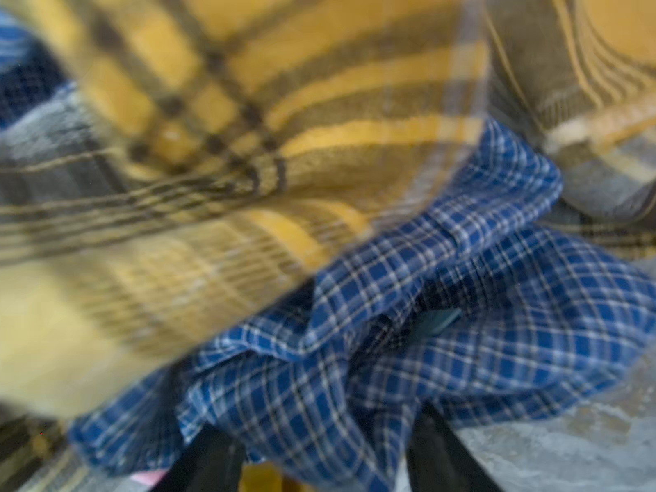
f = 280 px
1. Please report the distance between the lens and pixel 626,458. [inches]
5.3
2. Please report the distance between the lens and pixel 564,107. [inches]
3.1
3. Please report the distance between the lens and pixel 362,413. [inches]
2.8
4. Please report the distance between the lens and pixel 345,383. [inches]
2.6
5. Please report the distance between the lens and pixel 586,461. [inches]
5.5
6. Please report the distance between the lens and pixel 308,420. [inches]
2.5
